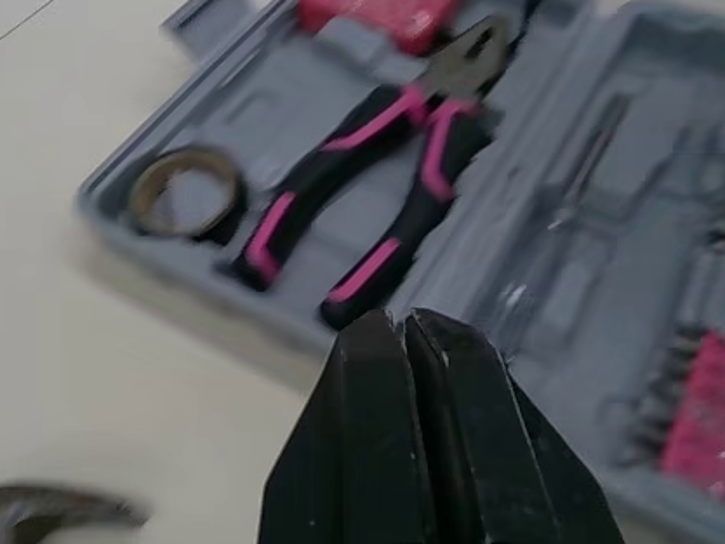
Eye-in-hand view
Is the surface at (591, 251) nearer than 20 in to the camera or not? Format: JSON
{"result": true}
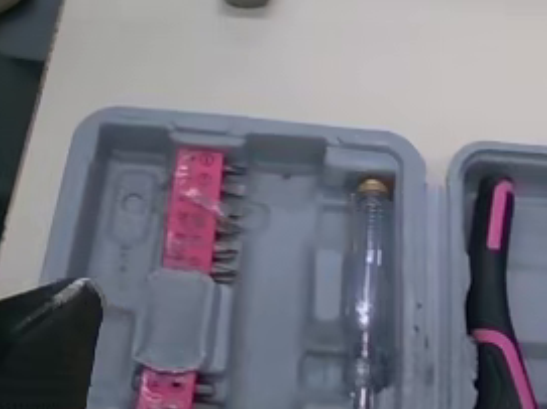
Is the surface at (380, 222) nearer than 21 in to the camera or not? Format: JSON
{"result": true}
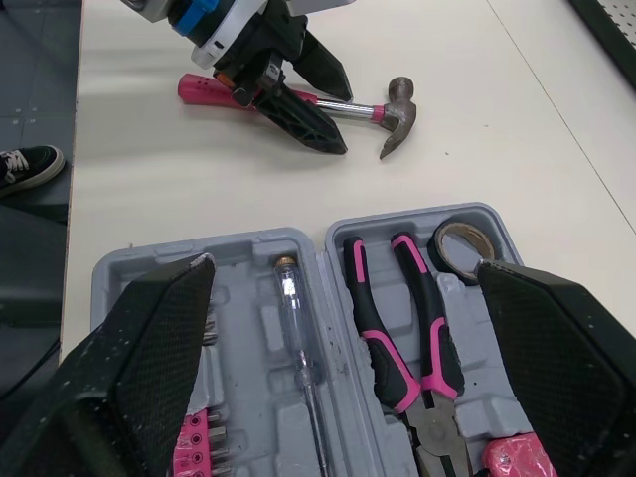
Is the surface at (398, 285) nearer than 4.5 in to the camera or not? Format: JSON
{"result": false}
